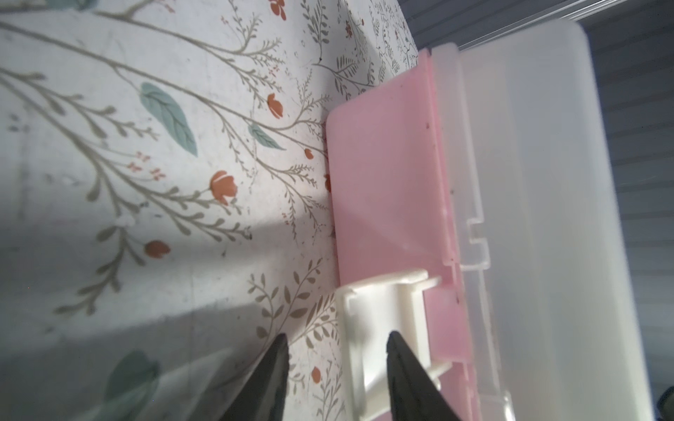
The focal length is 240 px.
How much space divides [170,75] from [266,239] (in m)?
0.07

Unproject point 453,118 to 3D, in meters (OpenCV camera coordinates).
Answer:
(0.055, -0.041, 0.112)

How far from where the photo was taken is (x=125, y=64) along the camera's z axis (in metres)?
0.07

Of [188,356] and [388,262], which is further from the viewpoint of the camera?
[388,262]

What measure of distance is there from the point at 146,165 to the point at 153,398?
63 mm

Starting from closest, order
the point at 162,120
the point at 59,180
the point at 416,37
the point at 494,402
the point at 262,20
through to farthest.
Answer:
1. the point at 59,180
2. the point at 162,120
3. the point at 494,402
4. the point at 262,20
5. the point at 416,37

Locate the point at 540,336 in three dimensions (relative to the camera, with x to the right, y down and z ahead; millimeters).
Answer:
(85, 49, 98)

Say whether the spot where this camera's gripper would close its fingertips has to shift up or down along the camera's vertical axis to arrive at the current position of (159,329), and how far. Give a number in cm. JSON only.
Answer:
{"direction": "up", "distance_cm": 1.8}

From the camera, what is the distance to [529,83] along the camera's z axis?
0.10 metres

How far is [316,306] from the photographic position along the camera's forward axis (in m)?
0.13

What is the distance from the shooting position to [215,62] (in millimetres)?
96

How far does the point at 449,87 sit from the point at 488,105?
0.063 feet

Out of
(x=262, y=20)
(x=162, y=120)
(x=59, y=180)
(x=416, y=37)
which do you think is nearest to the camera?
(x=59, y=180)

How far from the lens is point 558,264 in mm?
96

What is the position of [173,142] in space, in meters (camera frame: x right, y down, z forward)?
(-0.055, -0.021, 0.079)

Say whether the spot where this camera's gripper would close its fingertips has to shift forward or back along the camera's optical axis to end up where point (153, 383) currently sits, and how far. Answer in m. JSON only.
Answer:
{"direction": "back", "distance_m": 0.027}

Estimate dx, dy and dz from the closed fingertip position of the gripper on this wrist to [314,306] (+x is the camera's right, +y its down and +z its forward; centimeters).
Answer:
(-1.2, -0.1, 3.7)

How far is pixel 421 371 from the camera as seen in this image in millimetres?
72

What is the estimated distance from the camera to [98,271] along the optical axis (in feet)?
0.20

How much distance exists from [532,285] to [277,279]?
11.1 cm

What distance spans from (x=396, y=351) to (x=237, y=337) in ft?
0.19

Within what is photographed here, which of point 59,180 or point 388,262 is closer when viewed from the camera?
point 59,180

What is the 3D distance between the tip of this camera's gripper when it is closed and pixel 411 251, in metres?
0.06

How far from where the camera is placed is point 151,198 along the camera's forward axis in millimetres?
72

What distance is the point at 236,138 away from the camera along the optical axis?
10.1 centimetres

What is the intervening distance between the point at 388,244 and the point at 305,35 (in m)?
0.14
